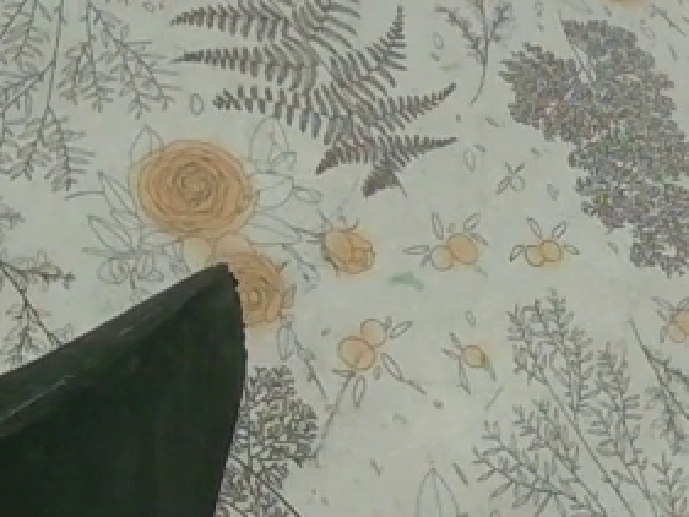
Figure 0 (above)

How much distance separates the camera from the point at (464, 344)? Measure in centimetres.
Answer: 37.5 cm
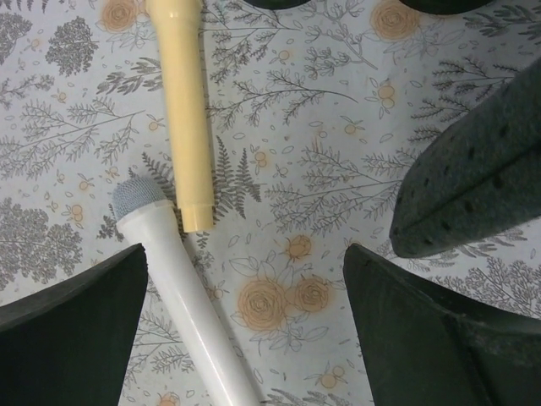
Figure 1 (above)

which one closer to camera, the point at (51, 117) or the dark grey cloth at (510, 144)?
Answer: the dark grey cloth at (510, 144)
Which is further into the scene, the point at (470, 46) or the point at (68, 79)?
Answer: the point at (68, 79)
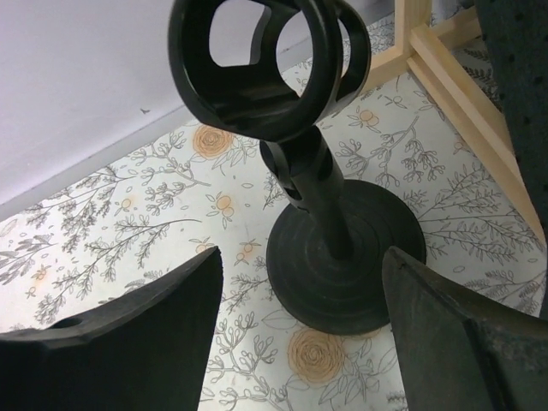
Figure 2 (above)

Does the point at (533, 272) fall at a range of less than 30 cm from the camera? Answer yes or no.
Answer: yes
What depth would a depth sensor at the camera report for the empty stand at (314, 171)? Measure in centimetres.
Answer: 12.1 cm
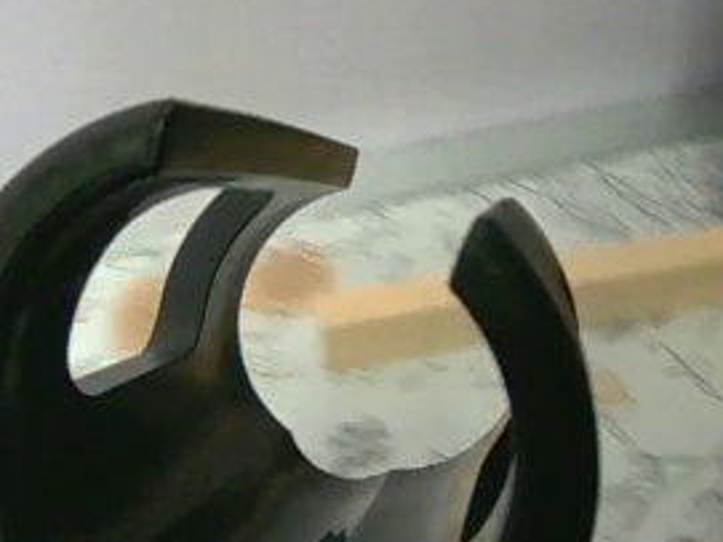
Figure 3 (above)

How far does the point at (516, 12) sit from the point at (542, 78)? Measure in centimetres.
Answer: 3.3 cm
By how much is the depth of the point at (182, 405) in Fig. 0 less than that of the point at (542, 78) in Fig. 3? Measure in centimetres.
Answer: 28.2 cm
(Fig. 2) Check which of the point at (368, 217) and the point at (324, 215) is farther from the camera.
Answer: the point at (368, 217)
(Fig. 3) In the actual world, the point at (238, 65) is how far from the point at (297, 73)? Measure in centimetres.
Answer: 2.0 cm
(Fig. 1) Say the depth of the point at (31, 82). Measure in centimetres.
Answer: 36.1 cm
